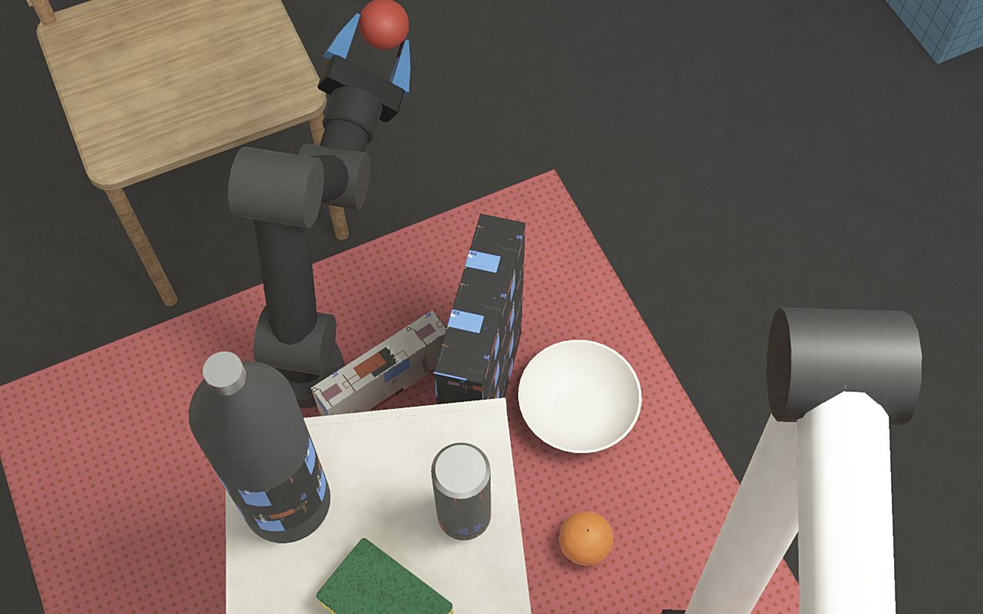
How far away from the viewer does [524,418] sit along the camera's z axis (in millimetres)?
1491

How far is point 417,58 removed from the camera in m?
2.76

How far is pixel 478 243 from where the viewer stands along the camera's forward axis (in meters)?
1.34

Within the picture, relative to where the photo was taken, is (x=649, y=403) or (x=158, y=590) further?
(x=649, y=403)

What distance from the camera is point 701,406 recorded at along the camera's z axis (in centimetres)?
234.9

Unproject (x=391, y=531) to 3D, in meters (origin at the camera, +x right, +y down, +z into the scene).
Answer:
(-0.098, 0.221, 1.171)

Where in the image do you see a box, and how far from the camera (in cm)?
(382,369), 148.3 cm

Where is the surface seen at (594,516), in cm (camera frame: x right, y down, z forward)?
(12.3, 25.0, 142.7)

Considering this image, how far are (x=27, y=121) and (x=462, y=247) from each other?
4.810ft

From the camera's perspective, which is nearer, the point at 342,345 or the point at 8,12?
the point at 342,345

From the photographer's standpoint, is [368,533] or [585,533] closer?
[368,533]

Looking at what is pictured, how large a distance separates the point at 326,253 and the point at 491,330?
50.62 inches

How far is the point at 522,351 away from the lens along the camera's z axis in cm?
158.8

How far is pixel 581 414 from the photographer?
5.054ft

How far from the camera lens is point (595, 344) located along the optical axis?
1.54 m

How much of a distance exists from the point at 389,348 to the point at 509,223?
0.26m

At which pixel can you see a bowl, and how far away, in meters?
(580, 396), 1.553 meters

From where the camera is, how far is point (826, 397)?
0.75 metres

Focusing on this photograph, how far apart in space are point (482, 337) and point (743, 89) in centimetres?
163.1
